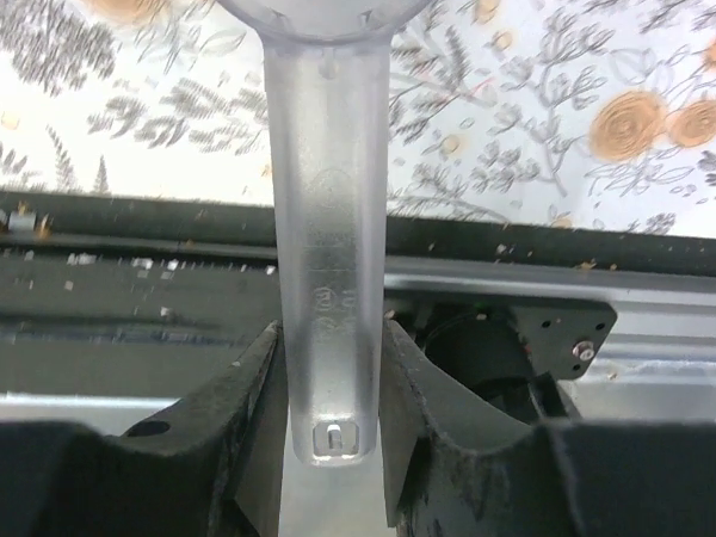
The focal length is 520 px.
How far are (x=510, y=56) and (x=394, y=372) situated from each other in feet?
0.672

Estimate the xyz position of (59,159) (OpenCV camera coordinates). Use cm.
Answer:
(-15.2, -5.6, 25.5)

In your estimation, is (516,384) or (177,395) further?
(177,395)

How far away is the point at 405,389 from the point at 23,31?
0.238m

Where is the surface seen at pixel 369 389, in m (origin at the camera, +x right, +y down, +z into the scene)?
(0.003, 0.031, 0.133)

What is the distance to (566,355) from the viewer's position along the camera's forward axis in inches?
14.58

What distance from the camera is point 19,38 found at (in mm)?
222

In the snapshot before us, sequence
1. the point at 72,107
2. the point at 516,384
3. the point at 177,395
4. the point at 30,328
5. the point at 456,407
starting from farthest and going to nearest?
the point at 177,395 → the point at 30,328 → the point at 516,384 → the point at 72,107 → the point at 456,407

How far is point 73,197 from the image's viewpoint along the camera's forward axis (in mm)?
281

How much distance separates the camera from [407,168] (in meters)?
0.283

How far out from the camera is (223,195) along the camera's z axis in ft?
0.913

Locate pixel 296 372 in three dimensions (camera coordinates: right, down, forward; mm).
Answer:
(-15, 26, 129)

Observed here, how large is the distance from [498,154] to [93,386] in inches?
11.86

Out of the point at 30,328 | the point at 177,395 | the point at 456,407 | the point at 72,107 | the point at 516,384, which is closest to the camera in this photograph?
the point at 456,407

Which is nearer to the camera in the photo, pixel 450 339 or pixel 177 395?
pixel 450 339

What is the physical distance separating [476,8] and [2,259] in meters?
0.285

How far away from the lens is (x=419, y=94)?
0.259 m

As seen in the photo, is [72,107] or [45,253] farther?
[45,253]

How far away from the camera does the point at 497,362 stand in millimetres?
299

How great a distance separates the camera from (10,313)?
30.6 centimetres

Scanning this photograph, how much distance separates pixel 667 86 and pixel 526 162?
7.8cm

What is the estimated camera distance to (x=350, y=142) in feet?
0.331

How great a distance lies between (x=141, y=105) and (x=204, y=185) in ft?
0.165
